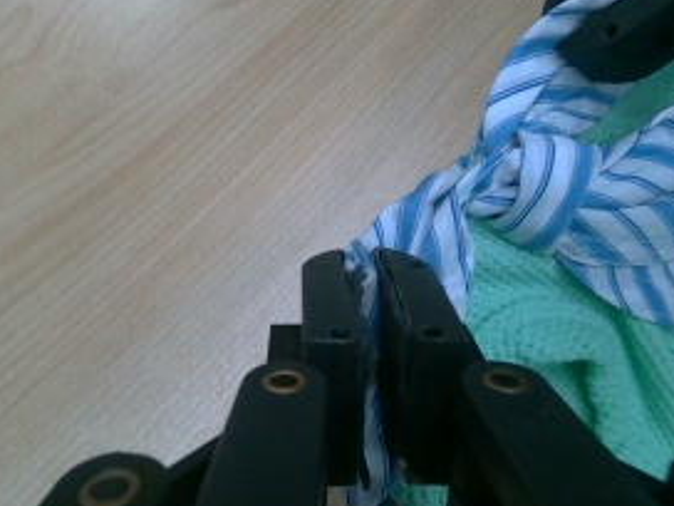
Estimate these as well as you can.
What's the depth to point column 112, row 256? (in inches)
5.8
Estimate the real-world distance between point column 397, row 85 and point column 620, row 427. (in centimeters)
11.9
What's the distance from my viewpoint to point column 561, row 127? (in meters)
0.117
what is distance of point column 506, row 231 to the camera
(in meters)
0.108
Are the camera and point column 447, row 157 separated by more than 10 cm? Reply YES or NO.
YES
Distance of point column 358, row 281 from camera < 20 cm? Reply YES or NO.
YES
